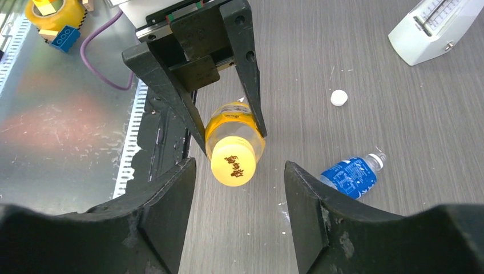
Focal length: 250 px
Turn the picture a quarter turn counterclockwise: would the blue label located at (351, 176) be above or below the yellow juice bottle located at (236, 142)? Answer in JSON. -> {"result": "above"}
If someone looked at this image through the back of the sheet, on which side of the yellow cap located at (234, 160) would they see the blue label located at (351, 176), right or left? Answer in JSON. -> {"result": "left"}
